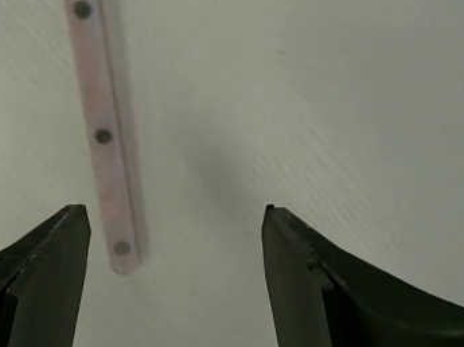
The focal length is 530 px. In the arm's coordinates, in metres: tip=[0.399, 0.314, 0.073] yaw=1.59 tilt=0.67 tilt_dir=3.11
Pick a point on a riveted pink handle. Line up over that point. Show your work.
Riveted pink handle: at (100, 125)
Going straight down, the gripper lands at: (170, 168)
Offset right in the image ≈ -0.027 m
Offset up in the image ≈ 0.018 m
Image right, in the arm's axes = (cos(yaw), sin(yaw)) = (cos(1.59), sin(1.59)) = (-0.019, 1.000)
Image up, in the arm's axes = (-sin(yaw), cos(yaw)) = (-1.000, -0.019)
Move = offset right · image right + offset up · image up = -0.027 · (-0.019, 1.000) + 0.018 · (-1.000, -0.019) = (-0.017, -0.027) m
Goal = tip + move = (0.399, 0.314) + (-0.017, -0.027) = (0.382, 0.287) m
Distance to move = √((-0.017)² + (-0.027)²) = 0.032 m
Lined up to begin with (within 0.02 m)? 0.032 ≥ 0.02, so no
